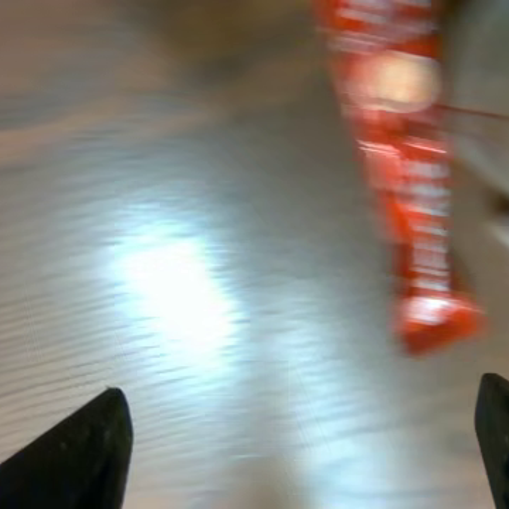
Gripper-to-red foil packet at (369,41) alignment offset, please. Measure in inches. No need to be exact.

right 1 inch / up 3 inches

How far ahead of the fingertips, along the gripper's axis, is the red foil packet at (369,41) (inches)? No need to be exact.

3 inches

